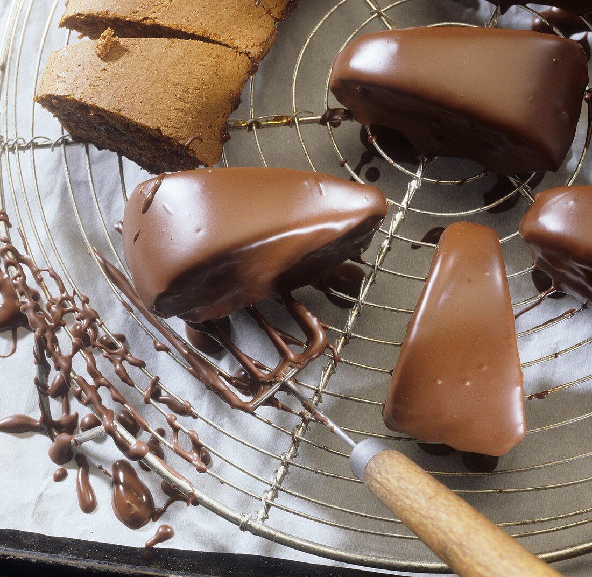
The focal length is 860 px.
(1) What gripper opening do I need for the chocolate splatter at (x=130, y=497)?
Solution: 1.1 cm
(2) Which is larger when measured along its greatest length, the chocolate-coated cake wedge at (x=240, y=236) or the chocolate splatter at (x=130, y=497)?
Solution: the chocolate-coated cake wedge
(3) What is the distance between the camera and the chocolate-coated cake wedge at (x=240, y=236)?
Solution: 21.3 cm
